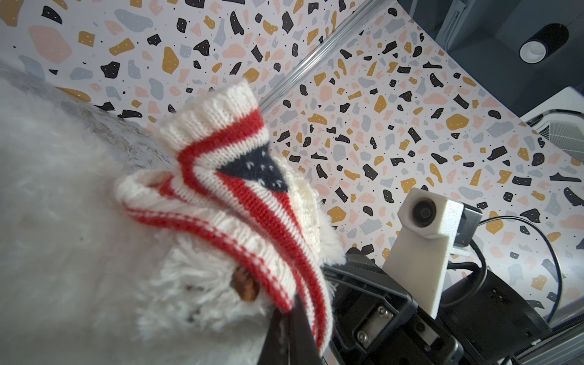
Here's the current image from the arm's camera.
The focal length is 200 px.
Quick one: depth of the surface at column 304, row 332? 70mm
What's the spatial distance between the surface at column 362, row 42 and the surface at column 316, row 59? 184mm
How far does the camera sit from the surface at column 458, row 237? 152mm
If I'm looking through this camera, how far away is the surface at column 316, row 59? 785mm
